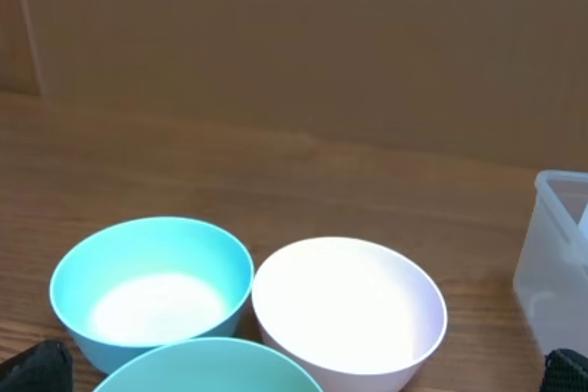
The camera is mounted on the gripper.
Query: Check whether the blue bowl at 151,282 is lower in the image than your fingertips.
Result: no
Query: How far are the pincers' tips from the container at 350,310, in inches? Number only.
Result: 10.0
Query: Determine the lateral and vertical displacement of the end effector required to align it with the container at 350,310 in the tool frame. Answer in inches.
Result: right by 1.1 and down by 6.0
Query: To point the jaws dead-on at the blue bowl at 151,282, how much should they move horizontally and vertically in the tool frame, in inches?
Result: left by 4.6 and down by 5.4
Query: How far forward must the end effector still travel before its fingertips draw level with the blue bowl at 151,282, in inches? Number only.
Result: 8.4
